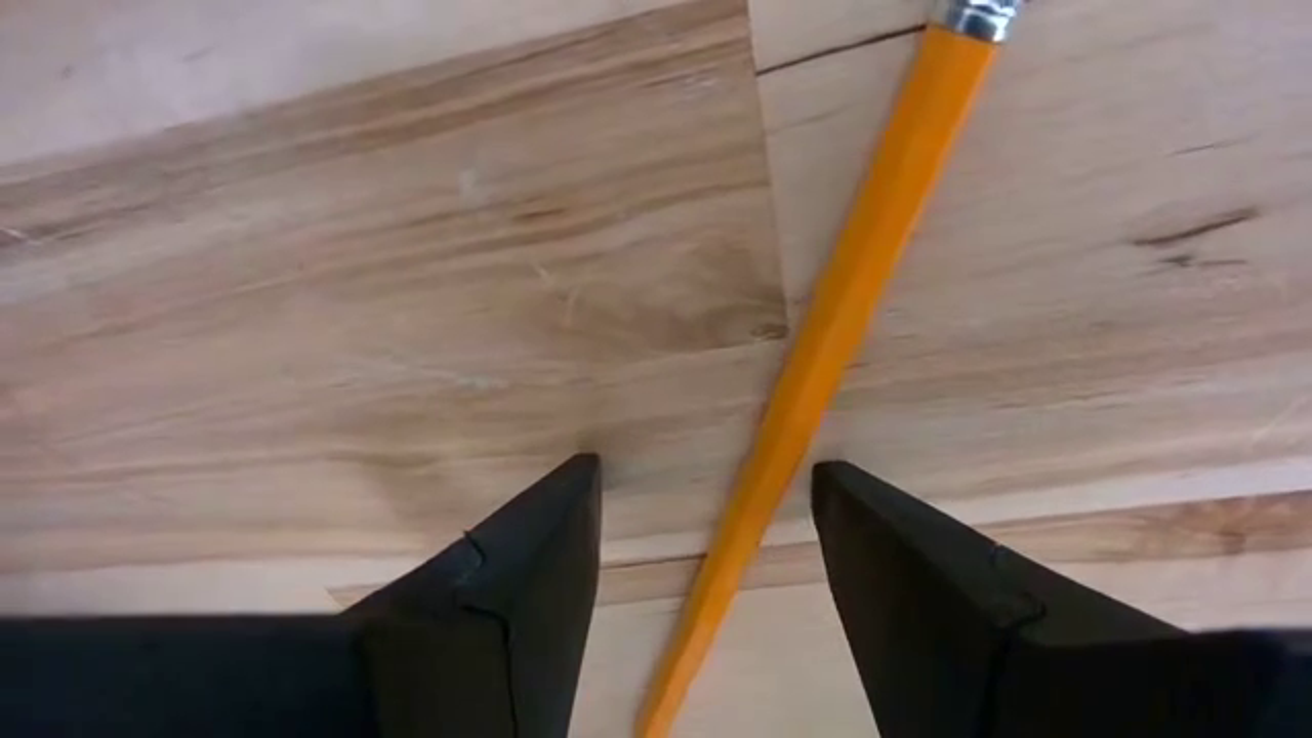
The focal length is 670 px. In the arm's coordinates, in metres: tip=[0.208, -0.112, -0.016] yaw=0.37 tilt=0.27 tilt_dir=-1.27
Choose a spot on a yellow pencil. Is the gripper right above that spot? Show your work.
Yellow pencil: at (753, 501)
Going straight down, the gripper lands at: (722, 490)
Offset right in the picture ≈ 0.005 m
Offset up in the picture ≈ 0.004 m
Picture right, in the arm's axes = (cos(yaw), sin(yaw)) = (cos(0.37), sin(0.37)) = (0.932, 0.362)
Picture up, in the arm's axes = (-sin(yaw), cos(yaw)) = (-0.362, 0.932)
Move = offset right · picture right + offset up · picture up = 0.005 · (0.932, 0.362) + 0.004 · (-0.362, 0.932) = (0.003, 0.006) m
Goal = tip + move = (0.208, -0.112) + (0.003, 0.006) = (0.211, -0.106) m
Length of the move = √(0.003² + 0.006²) = 0.007 m
Lined up (within 0.02 m)? 0.007 < 0.02, so yes
